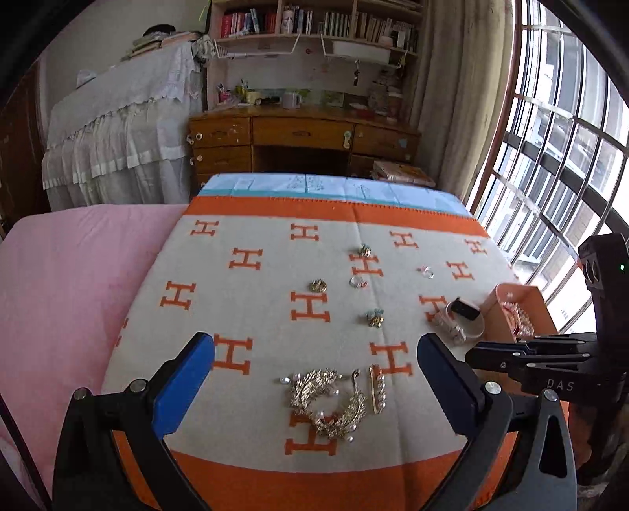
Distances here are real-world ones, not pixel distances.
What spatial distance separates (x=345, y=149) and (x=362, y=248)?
0.911 meters

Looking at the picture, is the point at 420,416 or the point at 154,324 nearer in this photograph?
the point at 420,416

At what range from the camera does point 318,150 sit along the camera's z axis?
1235 mm

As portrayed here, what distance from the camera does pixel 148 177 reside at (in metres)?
1.057

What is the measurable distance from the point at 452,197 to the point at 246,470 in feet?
2.396

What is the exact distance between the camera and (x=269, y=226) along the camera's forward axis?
0.403 metres

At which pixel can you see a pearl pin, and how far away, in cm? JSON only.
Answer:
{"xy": [377, 388], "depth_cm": 21.9}

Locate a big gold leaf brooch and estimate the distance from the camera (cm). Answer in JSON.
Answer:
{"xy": [328, 405], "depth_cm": 20.6}

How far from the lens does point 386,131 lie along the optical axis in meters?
1.009

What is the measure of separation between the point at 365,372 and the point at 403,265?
0.616 feet

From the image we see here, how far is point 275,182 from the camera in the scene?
0.532m

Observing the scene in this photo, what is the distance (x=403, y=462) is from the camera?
0.160 m

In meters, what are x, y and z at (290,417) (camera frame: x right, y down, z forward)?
(-0.021, 0.141, 0.195)

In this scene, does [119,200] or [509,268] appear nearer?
[509,268]

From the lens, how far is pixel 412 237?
414mm

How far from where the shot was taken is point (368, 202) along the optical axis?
1.622ft

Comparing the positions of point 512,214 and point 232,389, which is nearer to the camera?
point 232,389

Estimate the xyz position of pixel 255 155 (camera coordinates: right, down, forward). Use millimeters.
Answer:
(-305, -589, 1163)

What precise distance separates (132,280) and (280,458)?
1.639 ft
